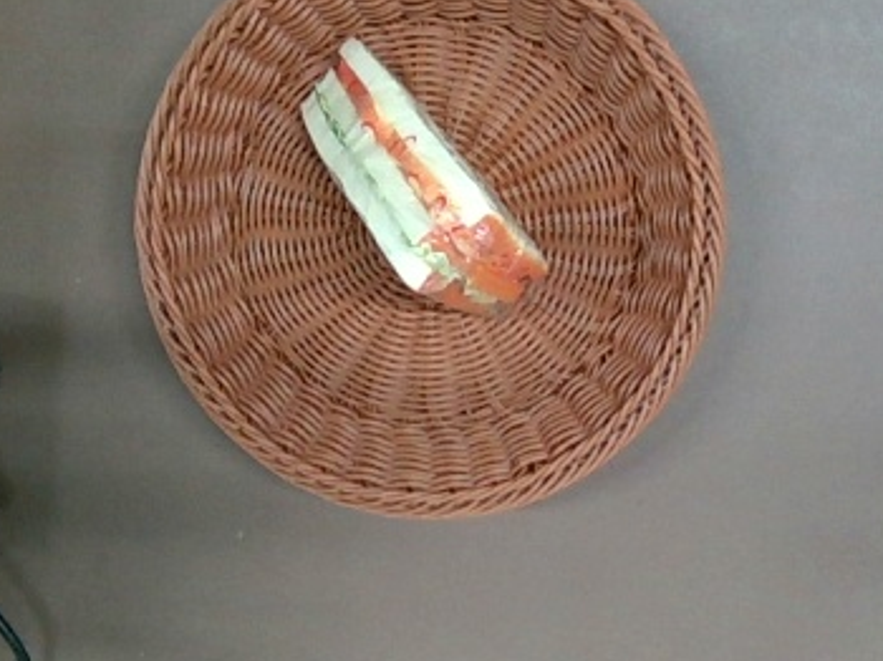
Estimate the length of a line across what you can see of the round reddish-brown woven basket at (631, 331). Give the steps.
Actual span: about 29.3 cm
Edge pixels: (140, 260), (722, 177)
Span in pixels = sqrt((722 - 140)^2 + (260 - 177)^2) = 588 px
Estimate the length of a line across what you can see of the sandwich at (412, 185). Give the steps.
Actual span: about 5.0 cm
Edge pixels: (367, 223), (455, 151)
Span in pixels = sqrt((455 - 367)^2 + (223 - 151)^2) = 114 px
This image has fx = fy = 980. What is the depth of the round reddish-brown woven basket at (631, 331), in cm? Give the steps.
Distance from the camera = focal length * actual span / span in pixels = 980 * 29.3 / 588 = 48.8 cm
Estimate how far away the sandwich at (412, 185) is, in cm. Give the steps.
Distance from the camera = focal length * actual span / span in pixels = 980 * 5.0 / 114 = 43.0 cm
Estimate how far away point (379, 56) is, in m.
0.507
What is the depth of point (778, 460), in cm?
56.3
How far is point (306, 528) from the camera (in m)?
0.585
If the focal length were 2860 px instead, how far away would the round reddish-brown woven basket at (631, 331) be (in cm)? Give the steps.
Distance from the camera = focal length * actual span / span in pixels = 2860 * 29.3 / 588 = 142.5 cm
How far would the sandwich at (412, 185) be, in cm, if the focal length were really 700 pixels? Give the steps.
Distance from the camera = focal length * actual span / span in pixels = 700 * 5.0 / 114 = 30.7 cm
